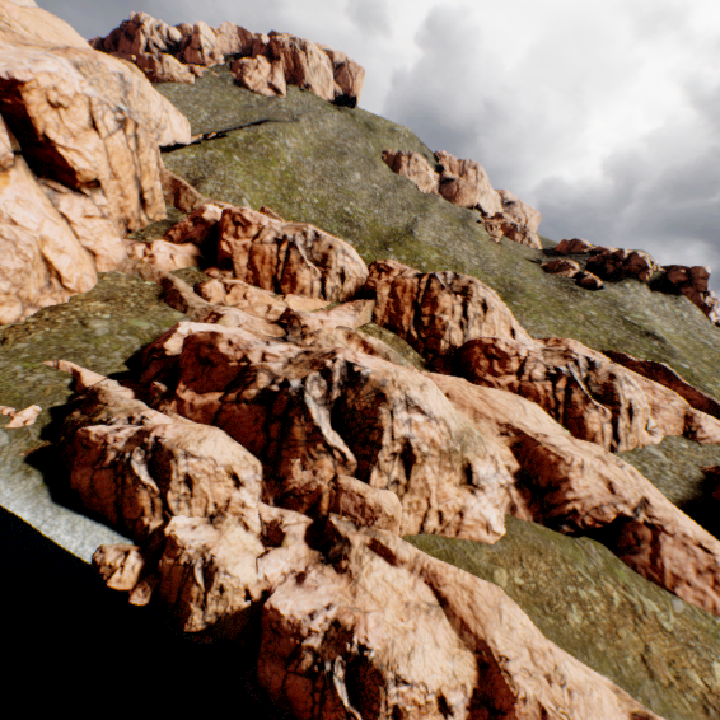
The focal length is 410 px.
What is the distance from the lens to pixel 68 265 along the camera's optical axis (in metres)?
32.5

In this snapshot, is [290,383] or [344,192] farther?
[344,192]

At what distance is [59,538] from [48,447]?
528cm

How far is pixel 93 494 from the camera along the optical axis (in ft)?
59.2

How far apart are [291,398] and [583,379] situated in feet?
93.4

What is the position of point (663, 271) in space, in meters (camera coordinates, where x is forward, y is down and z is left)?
(81.44, -17.22, -58.99)

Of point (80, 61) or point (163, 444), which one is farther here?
point (80, 61)

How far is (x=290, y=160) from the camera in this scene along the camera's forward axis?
7669cm

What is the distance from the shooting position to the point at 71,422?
2035 centimetres

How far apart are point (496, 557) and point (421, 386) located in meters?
10.1

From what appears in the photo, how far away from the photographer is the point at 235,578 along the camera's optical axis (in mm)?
15880

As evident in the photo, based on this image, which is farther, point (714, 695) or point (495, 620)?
point (714, 695)

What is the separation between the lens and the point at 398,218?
77977mm

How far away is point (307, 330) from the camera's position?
3359 centimetres

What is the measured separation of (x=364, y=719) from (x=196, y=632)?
689 centimetres

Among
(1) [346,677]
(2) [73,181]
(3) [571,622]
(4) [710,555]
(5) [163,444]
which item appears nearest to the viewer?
(1) [346,677]

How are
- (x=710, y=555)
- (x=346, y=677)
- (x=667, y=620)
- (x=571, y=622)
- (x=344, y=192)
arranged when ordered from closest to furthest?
(x=346, y=677)
(x=571, y=622)
(x=667, y=620)
(x=710, y=555)
(x=344, y=192)

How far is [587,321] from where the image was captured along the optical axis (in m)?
63.2

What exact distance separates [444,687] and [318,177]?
3179 inches

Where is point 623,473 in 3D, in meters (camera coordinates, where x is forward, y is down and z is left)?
(27.42, 7.59, -17.54)

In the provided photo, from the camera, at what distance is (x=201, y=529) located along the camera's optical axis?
696 inches

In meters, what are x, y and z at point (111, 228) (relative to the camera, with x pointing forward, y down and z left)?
(38.58, -12.58, 23.81)

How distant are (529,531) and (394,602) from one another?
11.5 meters
